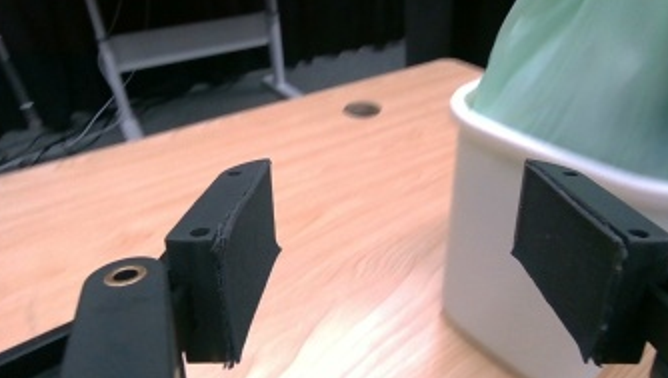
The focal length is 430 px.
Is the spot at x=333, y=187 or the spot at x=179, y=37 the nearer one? The spot at x=333, y=187.
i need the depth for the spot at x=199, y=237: 73 millimetres.
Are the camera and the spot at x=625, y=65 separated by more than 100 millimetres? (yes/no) Yes.
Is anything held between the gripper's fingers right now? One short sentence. No, the gripper is open and not holding anything.
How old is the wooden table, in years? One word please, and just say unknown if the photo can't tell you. Unknown
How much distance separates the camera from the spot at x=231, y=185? 93 millimetres.
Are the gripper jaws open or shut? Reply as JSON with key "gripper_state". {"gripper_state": "open"}
